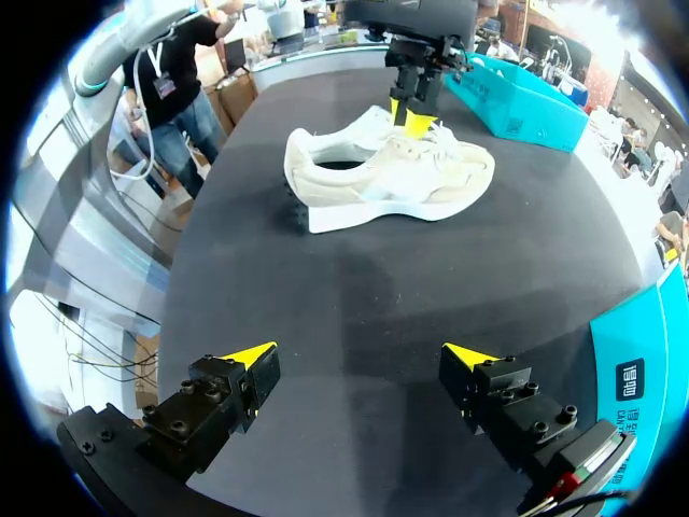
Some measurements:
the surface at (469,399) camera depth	7.1 centimeters
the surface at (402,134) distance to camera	22.2 centimeters
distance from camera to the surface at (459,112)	42.9 centimeters
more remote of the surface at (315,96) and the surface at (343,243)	the surface at (315,96)
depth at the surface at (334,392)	20.3 centimeters
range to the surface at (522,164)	33.6 centimeters
